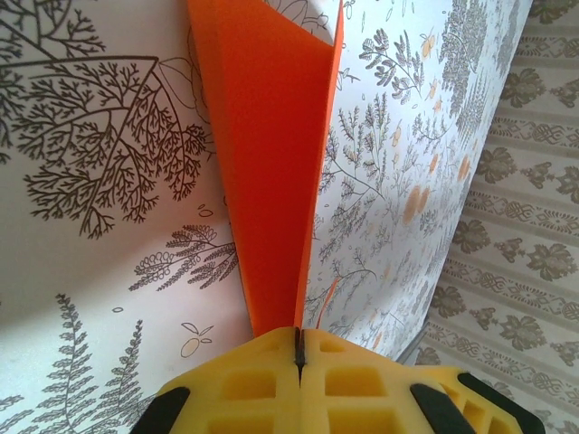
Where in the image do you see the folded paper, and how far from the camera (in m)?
(271, 163), 0.127 m

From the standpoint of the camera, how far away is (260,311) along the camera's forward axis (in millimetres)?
144

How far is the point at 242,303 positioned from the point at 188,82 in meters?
0.09

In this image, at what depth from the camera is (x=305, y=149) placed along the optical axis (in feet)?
0.45

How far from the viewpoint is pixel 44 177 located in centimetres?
7.6

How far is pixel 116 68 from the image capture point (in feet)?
0.27

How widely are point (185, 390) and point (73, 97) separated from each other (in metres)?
0.07

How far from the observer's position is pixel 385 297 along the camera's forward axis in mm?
364

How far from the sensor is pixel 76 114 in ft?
0.25

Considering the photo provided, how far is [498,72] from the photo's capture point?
49.9 centimetres

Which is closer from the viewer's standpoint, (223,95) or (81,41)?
(81,41)

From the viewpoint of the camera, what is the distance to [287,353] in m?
0.08

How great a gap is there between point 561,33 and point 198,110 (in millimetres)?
730

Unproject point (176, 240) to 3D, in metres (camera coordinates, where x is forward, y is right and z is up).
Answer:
(0.113, -0.037, -0.007)

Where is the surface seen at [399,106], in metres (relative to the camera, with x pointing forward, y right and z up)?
(0.231, 0.070, 0.073)

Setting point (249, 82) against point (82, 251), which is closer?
point (82, 251)

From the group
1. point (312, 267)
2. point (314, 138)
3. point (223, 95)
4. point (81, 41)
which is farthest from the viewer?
point (312, 267)

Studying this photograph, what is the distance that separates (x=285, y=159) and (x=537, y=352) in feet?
2.32
